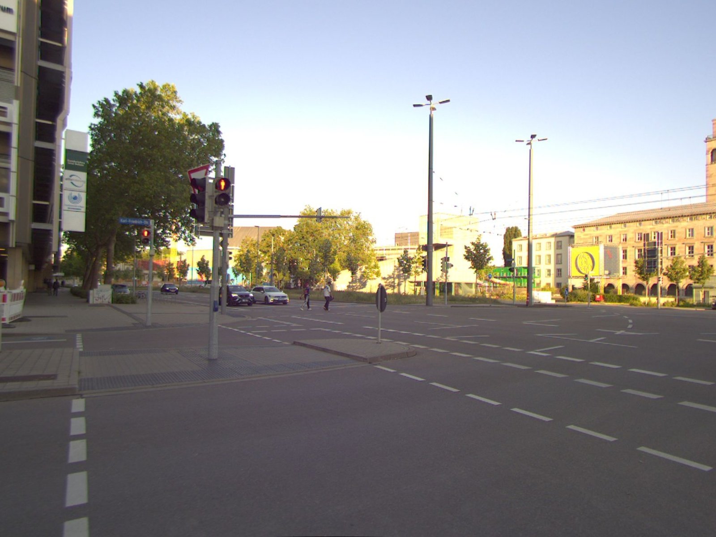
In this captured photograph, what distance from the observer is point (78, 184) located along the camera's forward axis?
2255 centimetres

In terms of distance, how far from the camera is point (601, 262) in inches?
2672

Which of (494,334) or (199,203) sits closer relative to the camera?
(199,203)

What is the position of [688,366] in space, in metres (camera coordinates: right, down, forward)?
(5.85, 1.68, 8.18)

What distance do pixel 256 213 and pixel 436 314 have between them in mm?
11132

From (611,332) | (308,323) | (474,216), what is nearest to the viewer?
(611,332)

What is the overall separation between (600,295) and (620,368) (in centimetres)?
6284

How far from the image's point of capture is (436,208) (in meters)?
73.1

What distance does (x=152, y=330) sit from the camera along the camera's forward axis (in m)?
12.6

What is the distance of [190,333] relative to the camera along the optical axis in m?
11.7

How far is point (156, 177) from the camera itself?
90.6 feet

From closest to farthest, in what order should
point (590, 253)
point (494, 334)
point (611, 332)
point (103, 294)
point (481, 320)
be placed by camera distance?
1. point (494, 334)
2. point (611, 332)
3. point (481, 320)
4. point (103, 294)
5. point (590, 253)

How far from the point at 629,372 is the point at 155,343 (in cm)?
897

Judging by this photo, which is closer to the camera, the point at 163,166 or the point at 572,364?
the point at 572,364

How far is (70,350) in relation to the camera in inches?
298

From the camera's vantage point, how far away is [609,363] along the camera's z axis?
830cm

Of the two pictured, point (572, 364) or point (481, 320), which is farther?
point (481, 320)

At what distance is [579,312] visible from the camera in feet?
74.2

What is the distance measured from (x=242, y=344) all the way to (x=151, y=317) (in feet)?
29.3

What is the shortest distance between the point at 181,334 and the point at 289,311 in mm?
11198

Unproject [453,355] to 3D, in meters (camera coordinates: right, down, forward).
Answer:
(1.81, 1.61, 8.55)

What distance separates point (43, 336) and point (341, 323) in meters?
8.86

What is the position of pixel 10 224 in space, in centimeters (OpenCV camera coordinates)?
(-1604, -195, 1943)
